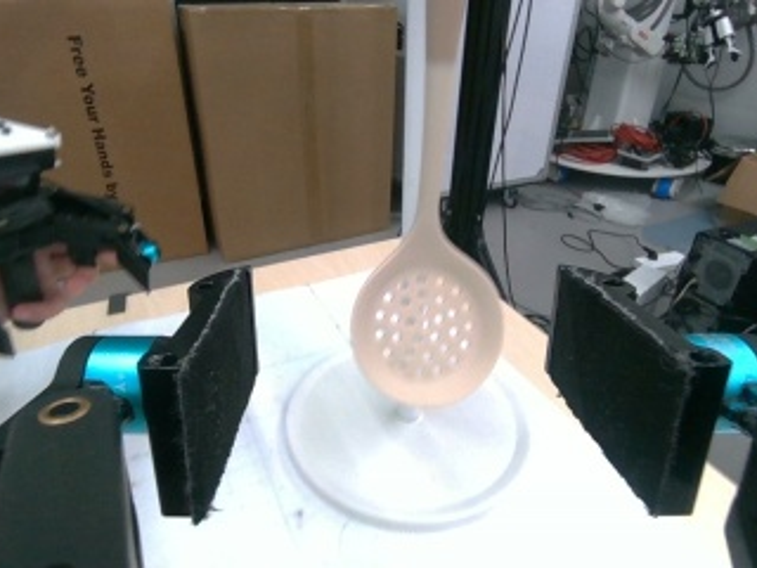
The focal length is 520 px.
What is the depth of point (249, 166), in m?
1.89
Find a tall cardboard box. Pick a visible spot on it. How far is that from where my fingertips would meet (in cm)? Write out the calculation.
Where the fingertips would meet: pixel (390, 313), depth ≈ 11.2 cm
Tall cardboard box: pixel (289, 62), depth ≈ 177.6 cm
Forward = object depth - fingertip depth = 177.6 - 11.2 = 166.4 cm
Right of the fingertips ≈ -21.7 cm
Down from the fingertips ≈ -77.0 cm
Distance = √(forward² + right² + down²) = √(166.4² + (-21.7)² + (-77.0)²) = 184.6 cm
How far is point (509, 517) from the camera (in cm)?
37.2
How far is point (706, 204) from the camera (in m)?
2.49
